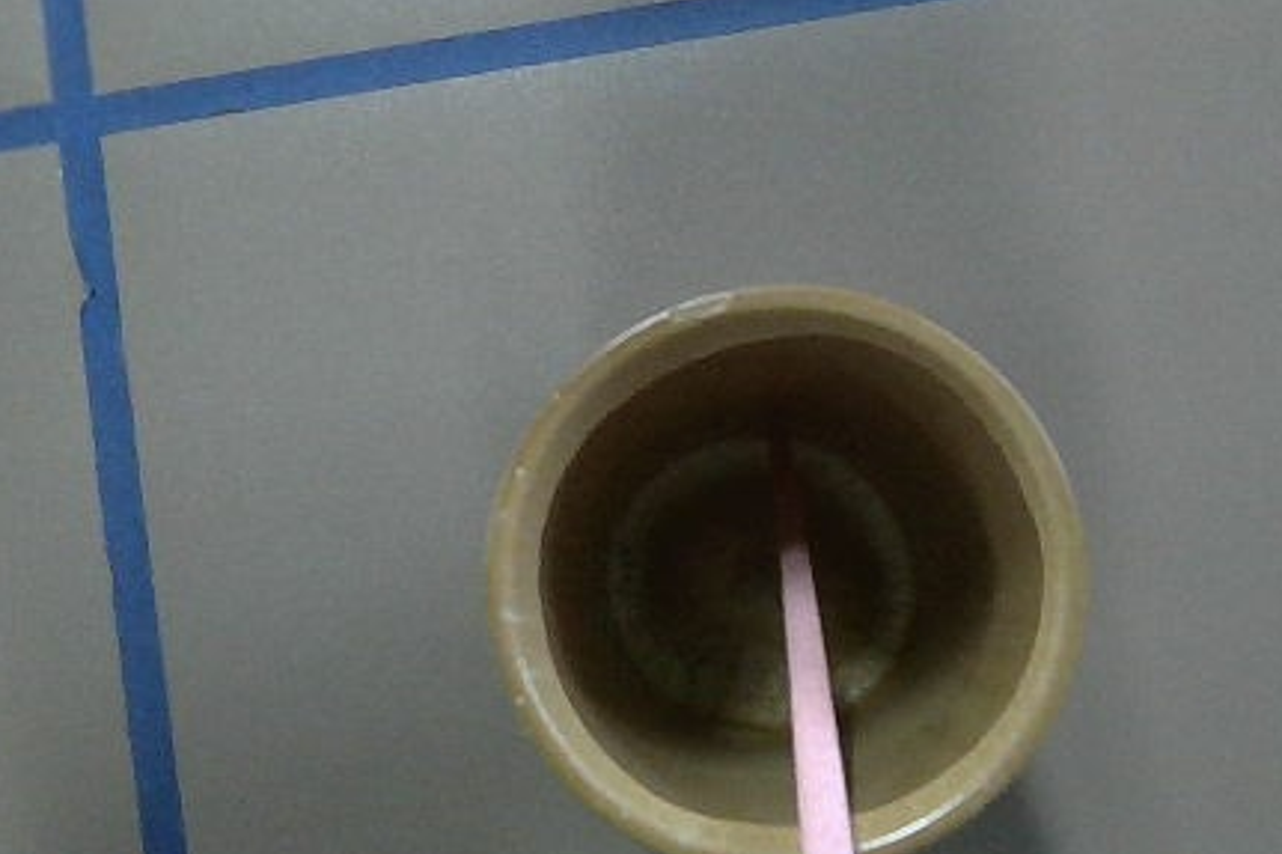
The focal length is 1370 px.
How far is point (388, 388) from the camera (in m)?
0.325
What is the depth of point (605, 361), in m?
0.214
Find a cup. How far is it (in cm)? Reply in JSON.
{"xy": [629, 575], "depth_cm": 30.1}
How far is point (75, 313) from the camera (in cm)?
32.7
